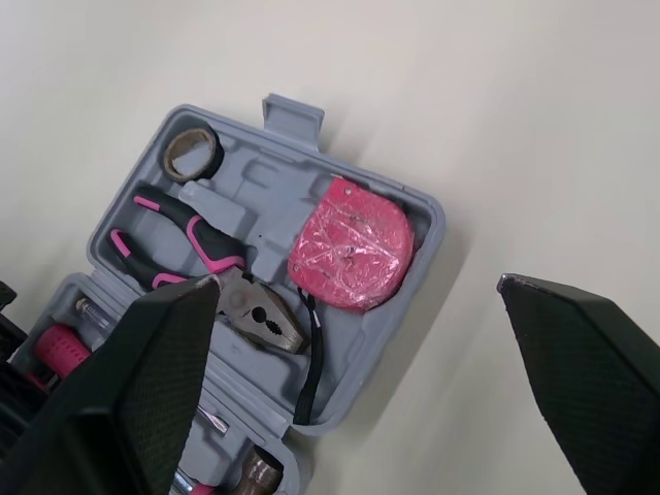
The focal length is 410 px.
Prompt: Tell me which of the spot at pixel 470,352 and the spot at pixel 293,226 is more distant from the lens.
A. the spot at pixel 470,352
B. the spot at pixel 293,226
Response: B. the spot at pixel 293,226

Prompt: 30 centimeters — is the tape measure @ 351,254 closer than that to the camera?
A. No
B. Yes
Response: B. Yes

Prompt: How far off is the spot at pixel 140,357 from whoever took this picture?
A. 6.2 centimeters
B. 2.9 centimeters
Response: A. 6.2 centimeters

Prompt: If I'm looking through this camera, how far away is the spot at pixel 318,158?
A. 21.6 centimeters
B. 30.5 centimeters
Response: A. 21.6 centimeters

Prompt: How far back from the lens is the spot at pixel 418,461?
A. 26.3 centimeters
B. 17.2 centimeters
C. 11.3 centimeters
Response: B. 17.2 centimeters

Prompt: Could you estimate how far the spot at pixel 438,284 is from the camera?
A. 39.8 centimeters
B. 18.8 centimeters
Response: B. 18.8 centimeters

